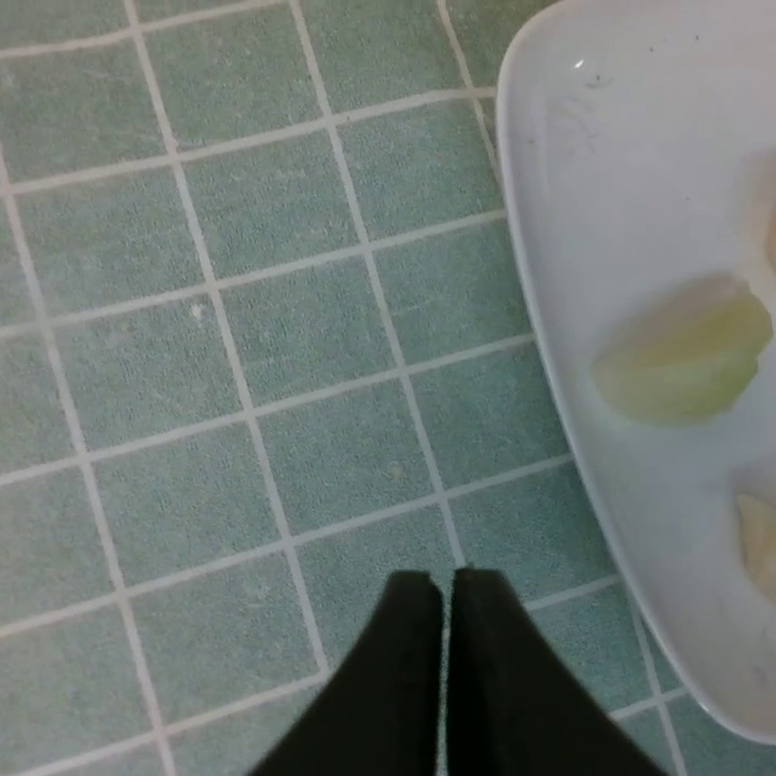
### To hide the pale green dumpling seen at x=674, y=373, which half of the photo should you cover, the left or right?
right

### Is the pixel column number of the pale green dumpling lower than that of the image's centre column?
no

